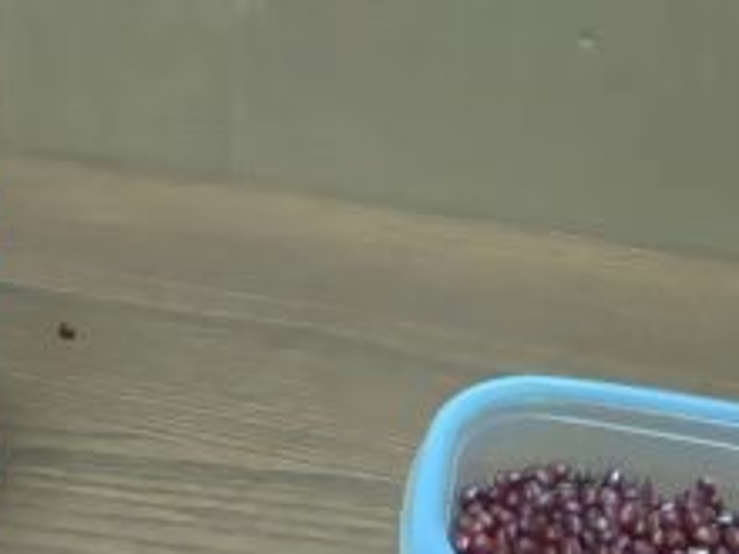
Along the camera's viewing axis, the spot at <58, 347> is 46.9 centimeters out.
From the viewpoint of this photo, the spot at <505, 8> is 57.7 centimeters away.
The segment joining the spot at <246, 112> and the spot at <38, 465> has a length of 28.5 centimeters.
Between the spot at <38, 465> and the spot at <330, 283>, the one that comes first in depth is the spot at <38, 465>.
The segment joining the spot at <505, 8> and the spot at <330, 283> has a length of 17.5 centimeters.
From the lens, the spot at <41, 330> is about 47.8 centimeters away.
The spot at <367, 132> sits 61.7 centimeters from the camera.
